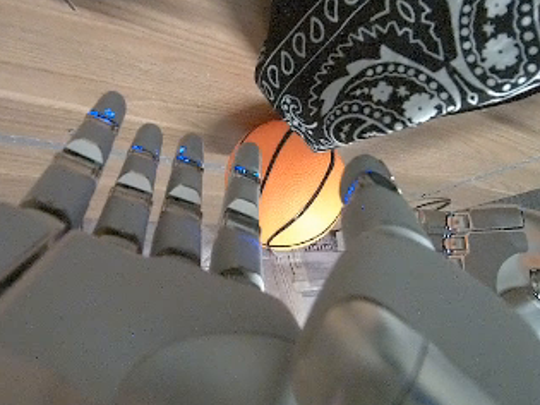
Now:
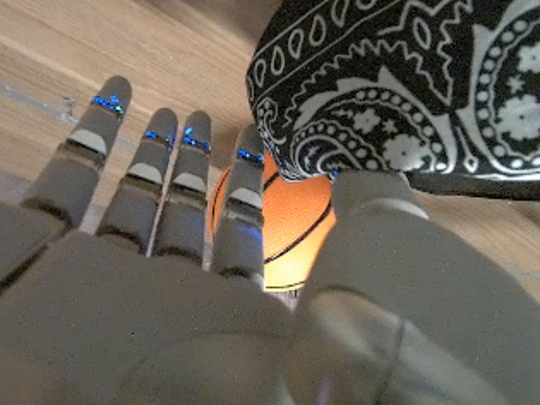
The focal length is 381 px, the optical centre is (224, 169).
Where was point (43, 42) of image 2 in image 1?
[44, 85]
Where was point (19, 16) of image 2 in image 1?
[20, 69]
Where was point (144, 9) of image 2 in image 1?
[137, 33]
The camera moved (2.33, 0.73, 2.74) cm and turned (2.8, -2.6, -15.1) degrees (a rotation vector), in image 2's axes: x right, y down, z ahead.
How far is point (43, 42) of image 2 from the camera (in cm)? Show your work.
Match in image 1: (44, 85)
Lens distortion: small, but non-square pixels can throw off triangulation
Estimated depth: about 27.1 cm
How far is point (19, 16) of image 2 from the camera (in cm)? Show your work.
Match in image 1: (20, 69)
Lens distortion: small, but non-square pixels can throw off triangulation
Estimated depth: about 25.1 cm
